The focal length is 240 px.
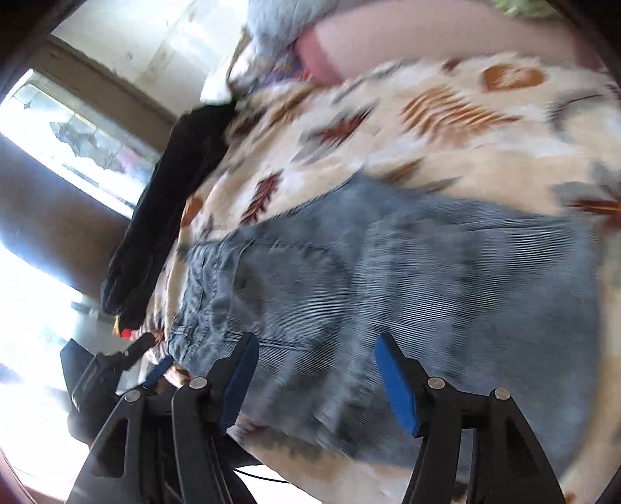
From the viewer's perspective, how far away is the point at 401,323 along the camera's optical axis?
153 millimetres

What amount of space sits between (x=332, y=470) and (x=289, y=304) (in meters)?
0.15

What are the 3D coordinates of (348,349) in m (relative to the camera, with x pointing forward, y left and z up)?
(0.164, -0.025, -0.055)

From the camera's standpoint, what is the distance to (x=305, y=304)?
19.9 cm

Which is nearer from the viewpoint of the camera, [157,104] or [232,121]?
[232,121]

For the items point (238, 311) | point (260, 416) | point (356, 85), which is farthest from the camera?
point (356, 85)

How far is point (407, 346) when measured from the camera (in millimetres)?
144

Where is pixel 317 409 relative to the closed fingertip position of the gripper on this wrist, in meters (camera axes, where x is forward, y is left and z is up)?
(0.019, -0.001, -0.059)

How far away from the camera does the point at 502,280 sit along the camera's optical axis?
0.12m

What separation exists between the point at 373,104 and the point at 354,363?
357mm

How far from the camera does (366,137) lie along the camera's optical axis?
0.27 metres

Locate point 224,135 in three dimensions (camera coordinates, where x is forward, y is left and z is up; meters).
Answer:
(0.600, 0.272, 0.419)

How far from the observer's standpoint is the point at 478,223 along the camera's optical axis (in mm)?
143

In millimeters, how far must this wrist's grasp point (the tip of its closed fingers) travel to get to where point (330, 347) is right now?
48

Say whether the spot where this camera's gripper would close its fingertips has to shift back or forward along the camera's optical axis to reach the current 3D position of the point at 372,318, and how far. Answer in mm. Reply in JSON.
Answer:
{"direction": "forward", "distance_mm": 37}

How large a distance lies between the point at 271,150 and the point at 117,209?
87.1 centimetres

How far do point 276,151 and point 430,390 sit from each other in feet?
1.40

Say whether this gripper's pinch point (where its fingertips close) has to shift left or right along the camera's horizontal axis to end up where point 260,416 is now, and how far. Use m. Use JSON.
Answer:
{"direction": "left", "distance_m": 0.046}

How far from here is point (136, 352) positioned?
0.19 meters

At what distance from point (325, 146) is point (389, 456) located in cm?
36.0

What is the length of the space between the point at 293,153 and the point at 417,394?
0.37 metres

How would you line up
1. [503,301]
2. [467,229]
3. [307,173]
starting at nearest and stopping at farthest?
[503,301], [467,229], [307,173]

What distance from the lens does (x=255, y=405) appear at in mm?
178

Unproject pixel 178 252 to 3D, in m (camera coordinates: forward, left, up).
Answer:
(0.420, 0.270, 0.040)

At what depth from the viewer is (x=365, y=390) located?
142 mm

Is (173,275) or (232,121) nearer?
(173,275)

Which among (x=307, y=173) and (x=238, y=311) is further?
(x=307, y=173)
